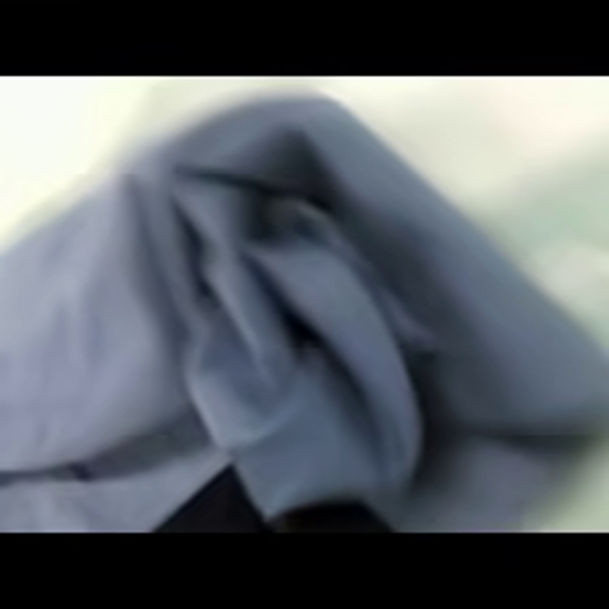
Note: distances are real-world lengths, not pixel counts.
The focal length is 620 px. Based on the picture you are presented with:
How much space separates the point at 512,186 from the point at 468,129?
15 millimetres

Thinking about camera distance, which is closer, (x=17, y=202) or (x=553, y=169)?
(x=553, y=169)

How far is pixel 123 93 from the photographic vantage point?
20.5 cm

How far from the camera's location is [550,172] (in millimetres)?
123

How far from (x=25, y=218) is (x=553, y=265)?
225mm

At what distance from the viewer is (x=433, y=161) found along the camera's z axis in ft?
0.46

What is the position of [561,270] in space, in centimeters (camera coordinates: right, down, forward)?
(6.1, -1.4, 12.9)

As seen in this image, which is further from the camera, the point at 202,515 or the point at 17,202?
the point at 17,202

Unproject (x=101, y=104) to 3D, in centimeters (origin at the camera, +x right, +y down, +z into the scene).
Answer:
(-5.6, -8.1, 21.5)

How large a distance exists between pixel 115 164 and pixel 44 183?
2.10 inches

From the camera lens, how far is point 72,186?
24.5 cm

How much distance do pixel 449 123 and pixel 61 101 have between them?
0.513 ft

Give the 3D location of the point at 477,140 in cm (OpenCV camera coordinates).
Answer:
(4.5, -4.2, 13.1)

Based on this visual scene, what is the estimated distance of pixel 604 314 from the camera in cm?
12.6

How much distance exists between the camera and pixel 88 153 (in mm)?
232

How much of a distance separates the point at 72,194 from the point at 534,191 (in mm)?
179

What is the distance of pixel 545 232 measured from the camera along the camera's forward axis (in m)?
0.13

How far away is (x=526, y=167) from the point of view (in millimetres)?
126

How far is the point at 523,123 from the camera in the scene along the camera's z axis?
0.12m
